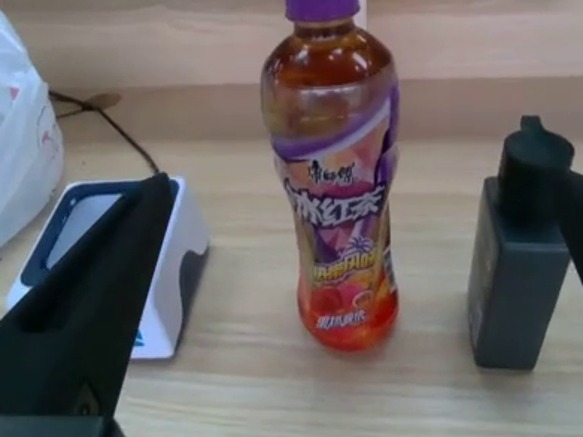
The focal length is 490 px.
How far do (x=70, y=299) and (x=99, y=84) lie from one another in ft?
2.166

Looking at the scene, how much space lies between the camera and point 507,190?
0.734 ft

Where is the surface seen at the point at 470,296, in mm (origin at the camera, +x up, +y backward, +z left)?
(-49, -304, -114)

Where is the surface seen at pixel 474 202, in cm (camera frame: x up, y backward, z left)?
(1.4, -40.9, -15.7)

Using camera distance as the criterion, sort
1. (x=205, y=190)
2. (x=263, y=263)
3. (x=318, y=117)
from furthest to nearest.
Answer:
(x=205, y=190), (x=263, y=263), (x=318, y=117)

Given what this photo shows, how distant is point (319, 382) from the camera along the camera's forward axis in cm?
31.3

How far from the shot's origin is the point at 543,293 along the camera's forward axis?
0.754 ft

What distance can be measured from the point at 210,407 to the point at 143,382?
0.167 ft

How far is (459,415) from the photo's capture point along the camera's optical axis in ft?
0.929

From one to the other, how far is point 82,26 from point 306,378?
537mm

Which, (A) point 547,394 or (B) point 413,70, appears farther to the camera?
(B) point 413,70

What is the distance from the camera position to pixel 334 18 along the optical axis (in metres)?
0.172

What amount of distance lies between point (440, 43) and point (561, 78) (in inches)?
5.74

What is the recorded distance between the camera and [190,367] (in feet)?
1.097

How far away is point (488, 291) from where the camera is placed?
247 millimetres

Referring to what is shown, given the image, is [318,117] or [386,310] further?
[386,310]

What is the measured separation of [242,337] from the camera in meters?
0.345

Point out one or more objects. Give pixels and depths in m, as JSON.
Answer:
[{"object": "drink", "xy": [334, 163], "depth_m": 0.209}]
